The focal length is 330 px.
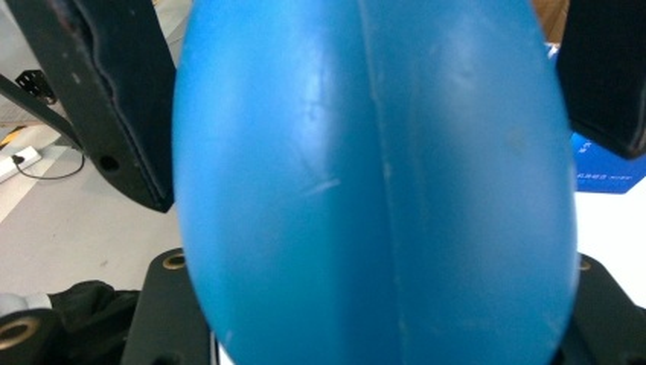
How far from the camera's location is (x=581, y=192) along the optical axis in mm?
335

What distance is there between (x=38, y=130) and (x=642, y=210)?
84.15 inches

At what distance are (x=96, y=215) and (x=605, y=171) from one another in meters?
1.45

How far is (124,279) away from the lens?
1.04 m

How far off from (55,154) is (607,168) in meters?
1.87

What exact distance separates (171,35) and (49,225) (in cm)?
141.8

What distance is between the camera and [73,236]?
3.846ft

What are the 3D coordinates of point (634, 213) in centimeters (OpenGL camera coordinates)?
(30.1, -2.9, -31.6)

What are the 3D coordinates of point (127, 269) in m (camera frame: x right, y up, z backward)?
(-0.630, -0.281, -1.065)

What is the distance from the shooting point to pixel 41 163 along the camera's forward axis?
1442mm

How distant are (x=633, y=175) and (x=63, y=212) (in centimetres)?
159.2

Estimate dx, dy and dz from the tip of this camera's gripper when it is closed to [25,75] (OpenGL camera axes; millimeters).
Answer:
(-1487, 548, -1526)

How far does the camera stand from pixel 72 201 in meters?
1.28

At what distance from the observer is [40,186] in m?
1.35

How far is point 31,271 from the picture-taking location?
109.5 centimetres

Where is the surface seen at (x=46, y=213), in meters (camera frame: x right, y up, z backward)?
(-1.052, -0.116, -1.254)

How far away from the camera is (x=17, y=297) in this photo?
0.41 metres

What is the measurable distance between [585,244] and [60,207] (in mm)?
1582

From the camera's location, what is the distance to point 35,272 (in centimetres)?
109.1
